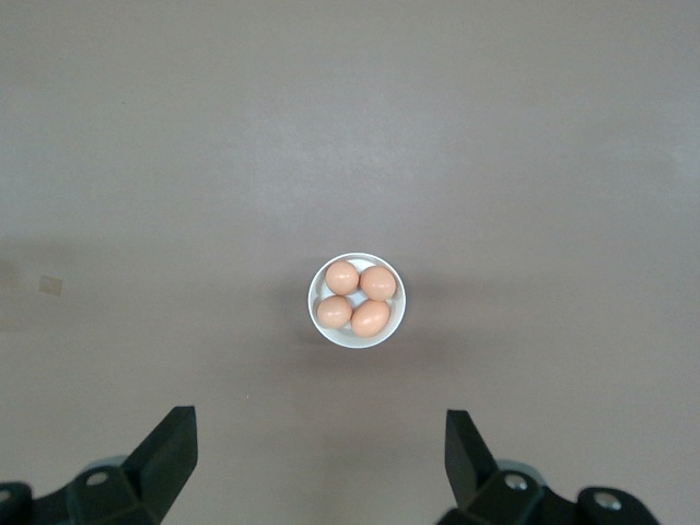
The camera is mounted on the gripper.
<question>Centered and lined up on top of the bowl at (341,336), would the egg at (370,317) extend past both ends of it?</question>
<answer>no</answer>
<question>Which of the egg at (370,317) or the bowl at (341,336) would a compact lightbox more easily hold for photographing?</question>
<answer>the egg</answer>
